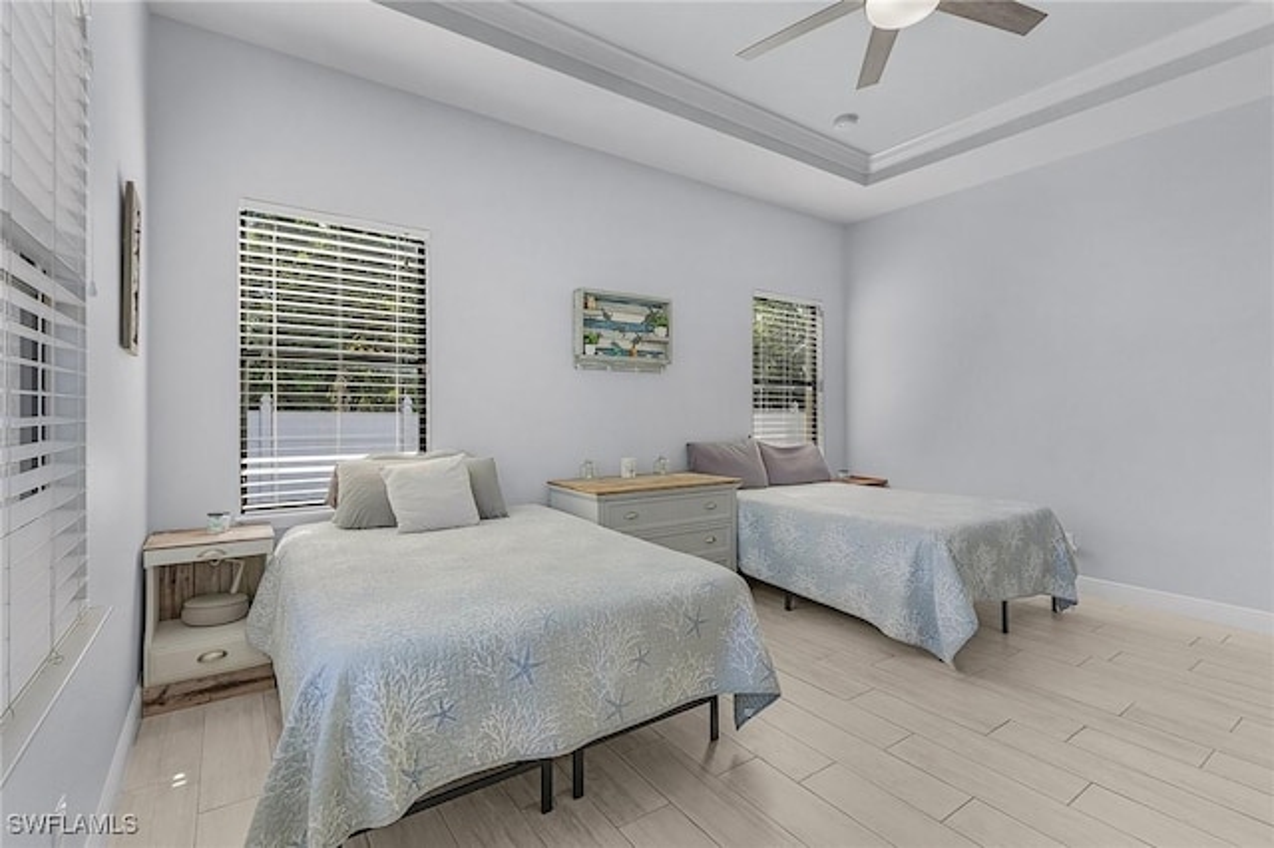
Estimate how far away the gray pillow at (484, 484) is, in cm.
308.2
